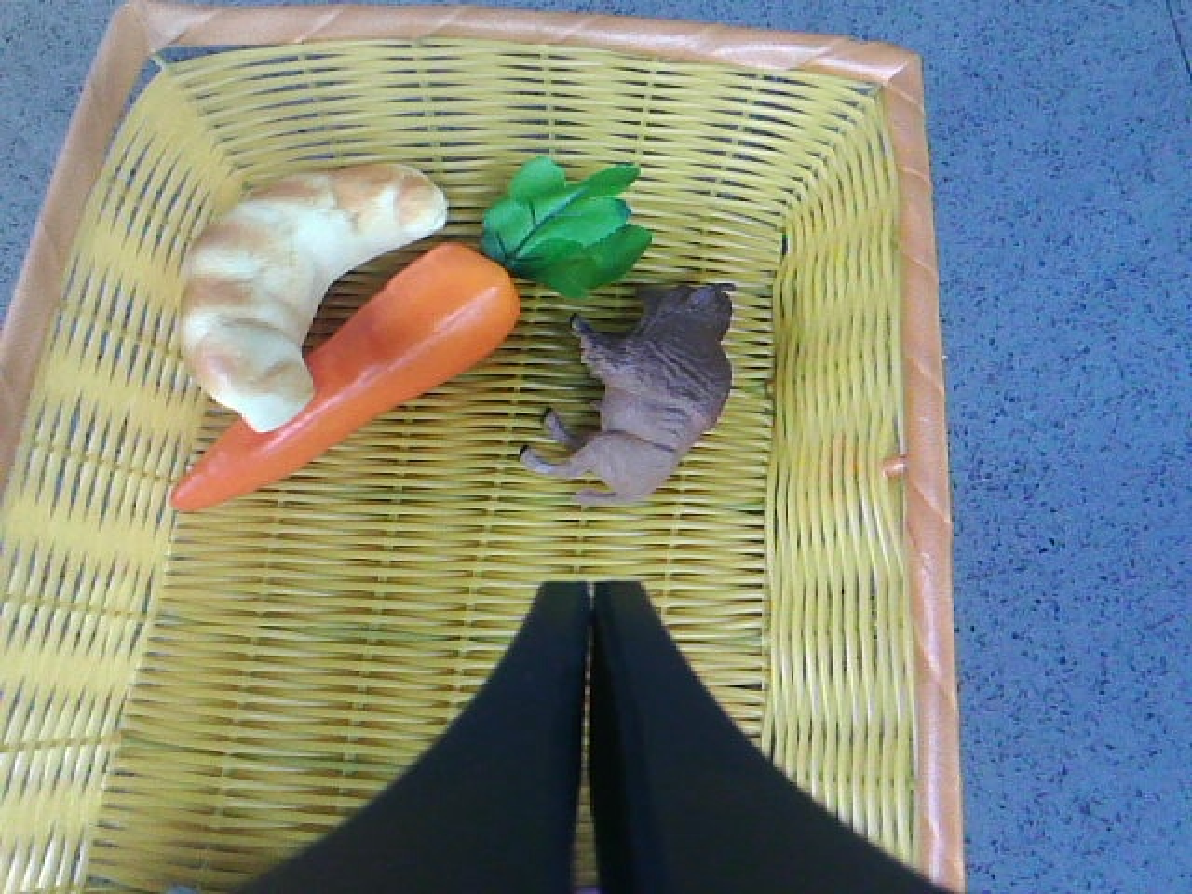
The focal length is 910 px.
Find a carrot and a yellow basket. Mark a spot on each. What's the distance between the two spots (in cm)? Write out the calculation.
Carrot: at (449, 308), depth ≈ 31.8 cm
Yellow basket: at (220, 675), depth ≈ 31.9 cm
Offset in the image plane ≈ 14.9 cm
Depth offset = 31.9 - 31.8 = 0.1 cm
Total distance = √(offset in the image plane² + depth offset²) = √(14.9² + 0.1²) = 14.9 cm
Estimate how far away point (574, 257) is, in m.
0.342
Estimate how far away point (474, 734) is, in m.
0.078
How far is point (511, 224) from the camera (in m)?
0.335
